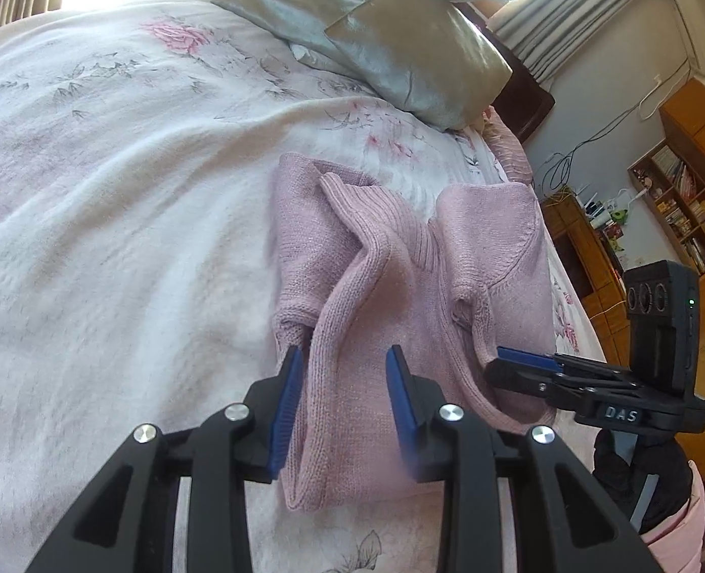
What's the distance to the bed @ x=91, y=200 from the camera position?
5 inches

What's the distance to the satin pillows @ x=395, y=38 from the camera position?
19 inches

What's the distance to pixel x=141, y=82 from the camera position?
7 inches

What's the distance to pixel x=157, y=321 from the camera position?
5 inches

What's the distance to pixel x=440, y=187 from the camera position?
17 inches

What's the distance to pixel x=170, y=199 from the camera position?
6 inches

